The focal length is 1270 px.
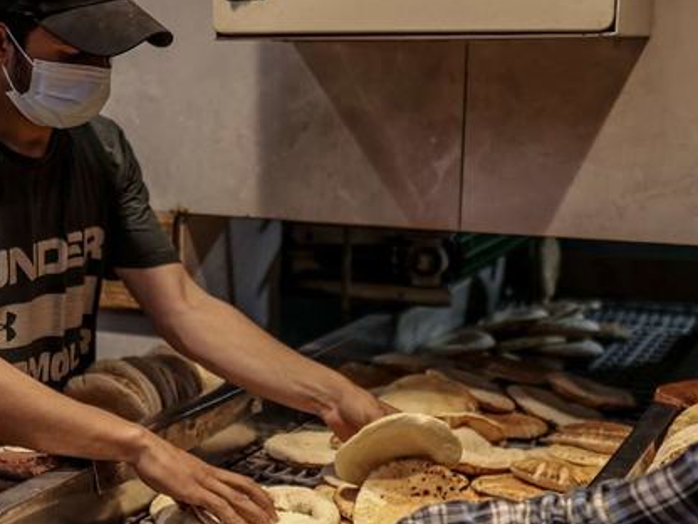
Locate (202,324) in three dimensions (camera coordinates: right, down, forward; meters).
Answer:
(-0.31, 0.13, 2.67)

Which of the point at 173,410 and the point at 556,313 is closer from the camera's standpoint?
the point at 173,410

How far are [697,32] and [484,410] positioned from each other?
91cm

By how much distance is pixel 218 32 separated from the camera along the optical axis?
8.97 feet

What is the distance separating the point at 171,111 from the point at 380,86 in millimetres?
587

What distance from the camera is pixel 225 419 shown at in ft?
8.57

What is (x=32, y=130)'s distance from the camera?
95.7 inches

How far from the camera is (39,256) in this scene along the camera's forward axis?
8.16 ft

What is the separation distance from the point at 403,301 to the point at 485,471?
1492mm

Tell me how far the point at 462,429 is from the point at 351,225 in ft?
2.69

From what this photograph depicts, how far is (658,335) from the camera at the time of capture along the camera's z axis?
4050 millimetres

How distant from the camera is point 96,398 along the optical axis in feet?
8.38

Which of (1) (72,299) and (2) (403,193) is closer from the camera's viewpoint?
(1) (72,299)

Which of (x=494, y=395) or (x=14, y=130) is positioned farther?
(x=494, y=395)

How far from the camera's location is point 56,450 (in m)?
2.03

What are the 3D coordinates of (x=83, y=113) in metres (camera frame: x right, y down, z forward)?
(-0.50, -0.28, 2.39)

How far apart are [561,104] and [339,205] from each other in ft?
1.87

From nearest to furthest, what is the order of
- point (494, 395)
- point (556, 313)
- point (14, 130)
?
point (14, 130)
point (494, 395)
point (556, 313)

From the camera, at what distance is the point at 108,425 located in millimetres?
2016

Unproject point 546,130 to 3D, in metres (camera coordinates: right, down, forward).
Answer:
(0.43, -0.29, 2.97)

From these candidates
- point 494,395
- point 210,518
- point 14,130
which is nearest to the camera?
point 210,518

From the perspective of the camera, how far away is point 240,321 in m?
2.72

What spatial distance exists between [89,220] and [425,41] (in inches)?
36.1
